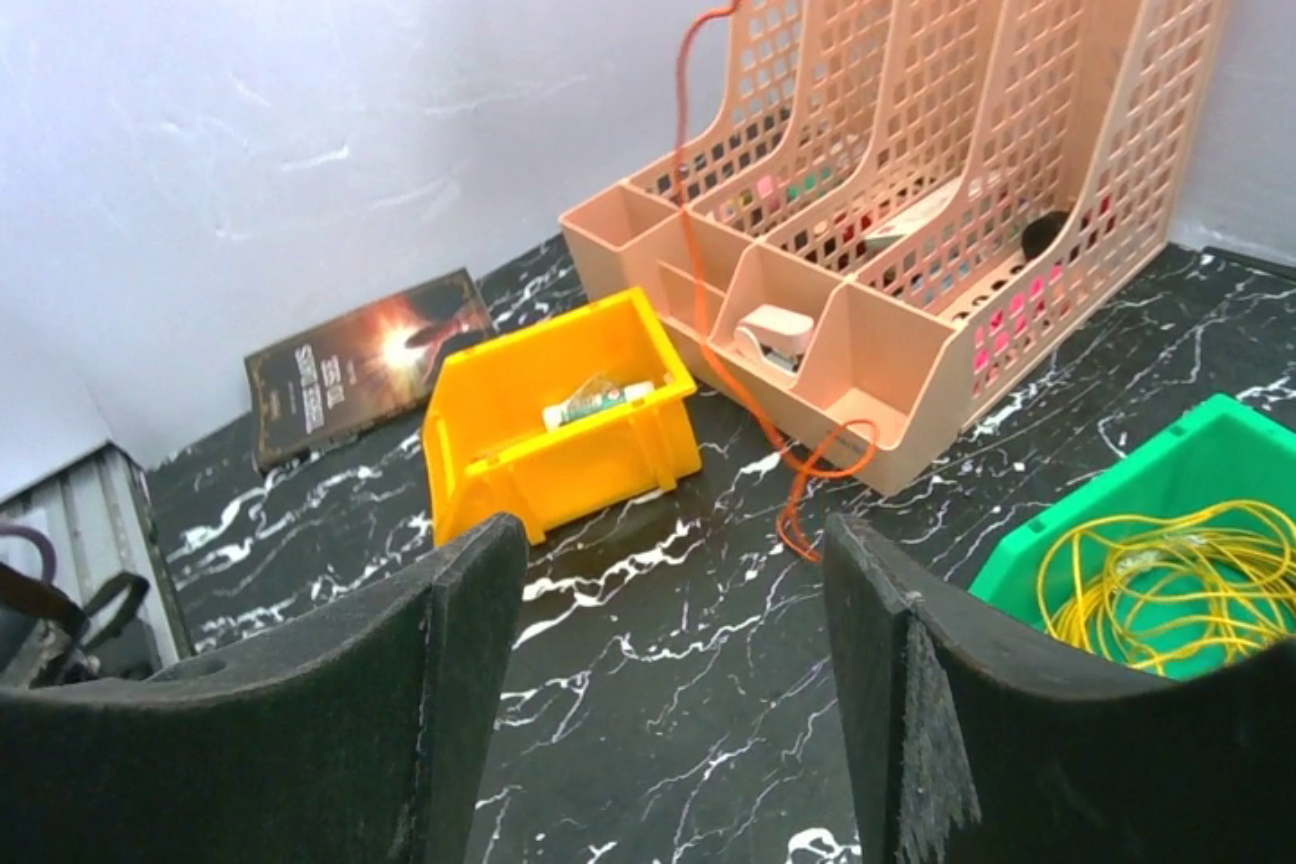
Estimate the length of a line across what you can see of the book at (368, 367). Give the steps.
True span ≈ 20.7 cm
Edges: (253, 416), (489, 316)
Span in the image = √((489 - 253)² + (416 - 316)²) = 256 px
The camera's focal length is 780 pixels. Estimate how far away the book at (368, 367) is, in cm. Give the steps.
Depth = focal length × true span / span in the image = 780 × 20.7 / 256 = 63.1 cm
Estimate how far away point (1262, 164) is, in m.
0.530
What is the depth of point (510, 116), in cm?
72.3
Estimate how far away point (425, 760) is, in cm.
9.5
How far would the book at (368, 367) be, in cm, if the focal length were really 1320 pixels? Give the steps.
Depth = focal length × true span / span in the image = 1320 × 20.7 / 256 = 106.7 cm
